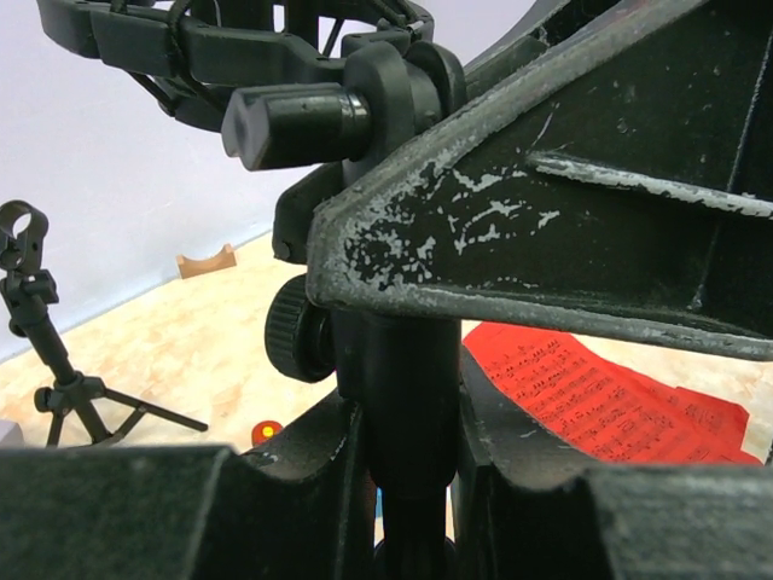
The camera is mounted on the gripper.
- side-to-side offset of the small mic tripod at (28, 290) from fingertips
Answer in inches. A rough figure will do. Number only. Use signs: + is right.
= -11
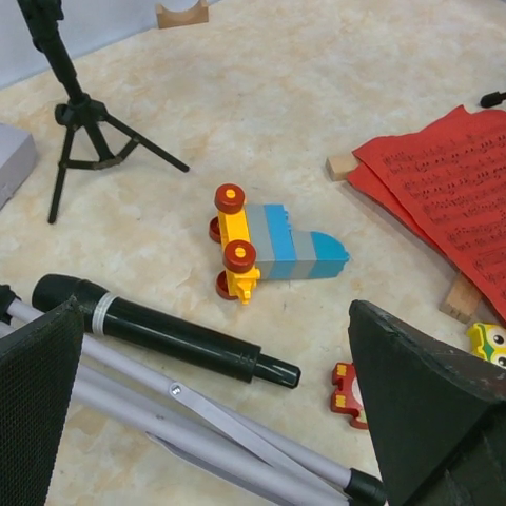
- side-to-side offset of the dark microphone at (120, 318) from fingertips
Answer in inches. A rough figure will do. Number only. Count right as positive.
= -3
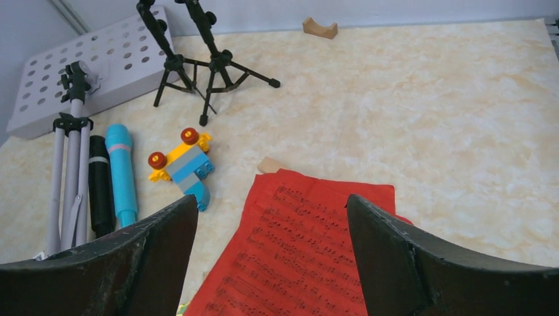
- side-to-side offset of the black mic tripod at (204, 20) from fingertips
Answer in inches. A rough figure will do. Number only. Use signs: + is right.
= -5
